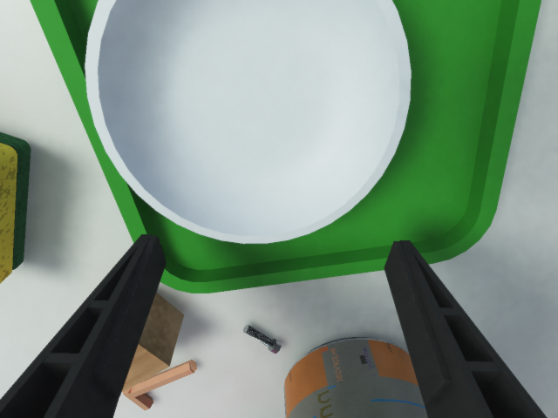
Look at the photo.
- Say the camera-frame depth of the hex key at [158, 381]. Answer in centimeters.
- 17.0 cm.
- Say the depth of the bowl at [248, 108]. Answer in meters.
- 0.104 m.
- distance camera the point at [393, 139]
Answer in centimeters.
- 9.4 cm.
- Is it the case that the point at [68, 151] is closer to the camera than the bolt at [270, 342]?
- Yes.
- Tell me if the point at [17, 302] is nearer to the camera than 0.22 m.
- Yes.
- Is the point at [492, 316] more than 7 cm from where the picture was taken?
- Yes.
